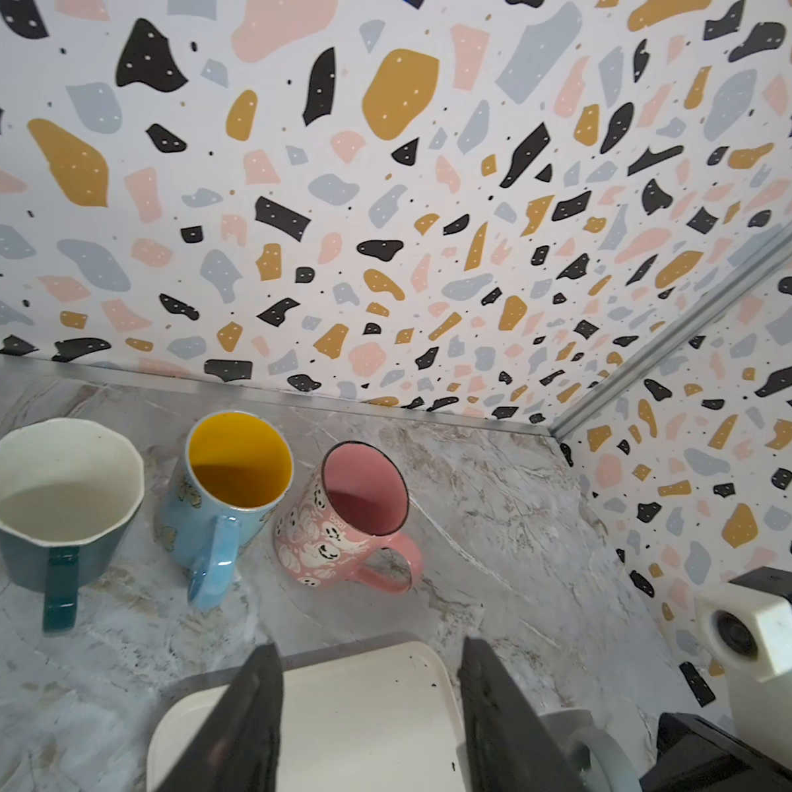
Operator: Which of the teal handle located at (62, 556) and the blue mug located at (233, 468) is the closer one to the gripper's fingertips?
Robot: the teal handle
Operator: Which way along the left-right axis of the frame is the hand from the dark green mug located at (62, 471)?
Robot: right
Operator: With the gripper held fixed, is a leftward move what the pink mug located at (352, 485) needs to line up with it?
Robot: no
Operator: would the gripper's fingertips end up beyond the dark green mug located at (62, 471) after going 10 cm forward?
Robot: no
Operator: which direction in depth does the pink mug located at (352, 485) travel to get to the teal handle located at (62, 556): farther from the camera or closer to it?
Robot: closer
